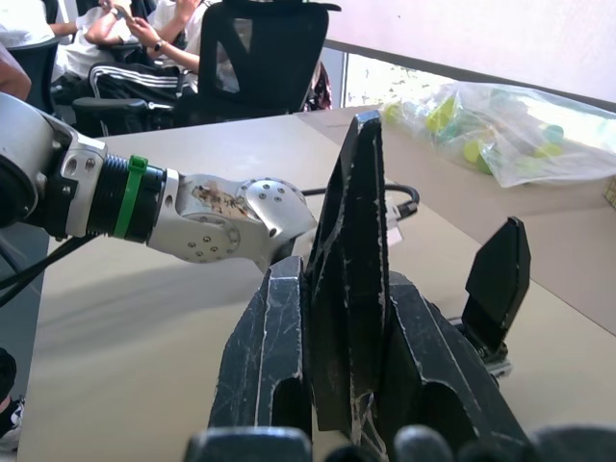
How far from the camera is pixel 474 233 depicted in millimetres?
415

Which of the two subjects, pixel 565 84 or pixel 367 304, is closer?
pixel 367 304

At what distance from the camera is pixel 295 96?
1152 mm

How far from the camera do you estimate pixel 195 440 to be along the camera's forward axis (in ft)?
0.159

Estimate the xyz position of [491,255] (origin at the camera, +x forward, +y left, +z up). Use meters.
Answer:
(0.186, -0.090, -0.013)

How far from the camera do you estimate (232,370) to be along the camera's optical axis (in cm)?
6.0

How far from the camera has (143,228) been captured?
0.824 ft

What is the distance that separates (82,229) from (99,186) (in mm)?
31

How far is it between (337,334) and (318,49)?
1.123 metres

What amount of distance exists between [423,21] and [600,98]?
1.743 feet

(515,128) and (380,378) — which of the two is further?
(515,128)

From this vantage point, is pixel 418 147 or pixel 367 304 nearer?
pixel 367 304

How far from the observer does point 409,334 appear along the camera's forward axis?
6.5 centimetres

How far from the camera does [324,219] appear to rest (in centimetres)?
7.7

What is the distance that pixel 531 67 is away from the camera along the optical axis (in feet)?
2.751

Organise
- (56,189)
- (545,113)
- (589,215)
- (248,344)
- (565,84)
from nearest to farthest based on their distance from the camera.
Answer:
(248,344) < (56,189) < (589,215) < (545,113) < (565,84)

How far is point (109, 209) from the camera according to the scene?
9.43 inches

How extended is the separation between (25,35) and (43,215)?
1364mm

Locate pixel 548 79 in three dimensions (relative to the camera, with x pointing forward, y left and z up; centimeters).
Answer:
(81.3, -52.0, 32.5)

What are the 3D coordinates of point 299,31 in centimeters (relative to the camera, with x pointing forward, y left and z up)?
(107.8, 2.6, 56.7)

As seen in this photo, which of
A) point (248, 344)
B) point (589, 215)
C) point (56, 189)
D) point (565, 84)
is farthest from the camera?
point (565, 84)

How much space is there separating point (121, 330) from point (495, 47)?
99.8cm

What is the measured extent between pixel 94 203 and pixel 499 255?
23.5 centimetres
